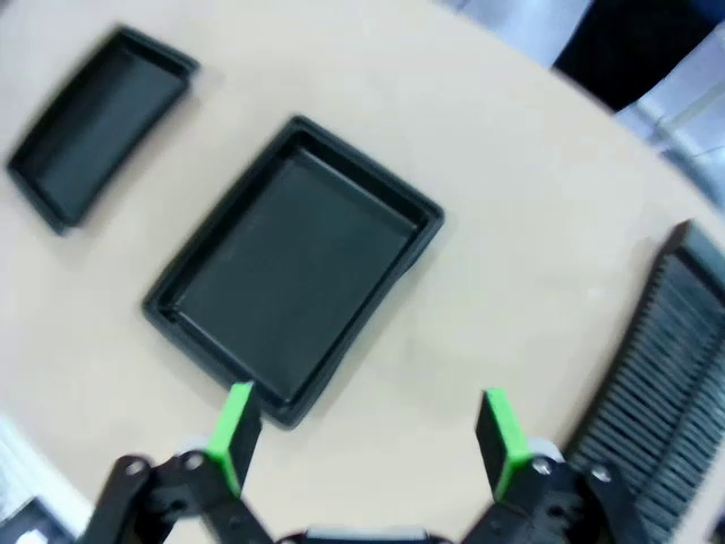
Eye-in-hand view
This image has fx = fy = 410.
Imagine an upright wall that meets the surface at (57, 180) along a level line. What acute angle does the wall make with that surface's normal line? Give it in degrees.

around 1 deg

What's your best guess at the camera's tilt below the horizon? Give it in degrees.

around 80 deg

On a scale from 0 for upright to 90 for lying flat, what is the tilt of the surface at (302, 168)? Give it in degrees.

around 89 deg

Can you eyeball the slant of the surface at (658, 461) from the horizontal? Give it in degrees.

around 3 deg

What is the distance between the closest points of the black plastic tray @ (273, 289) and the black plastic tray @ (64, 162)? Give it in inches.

around 3.8 in

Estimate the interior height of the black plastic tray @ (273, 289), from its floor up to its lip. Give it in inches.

around 1.1 in

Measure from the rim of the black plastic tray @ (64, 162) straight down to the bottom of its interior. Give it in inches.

around 1.0 in

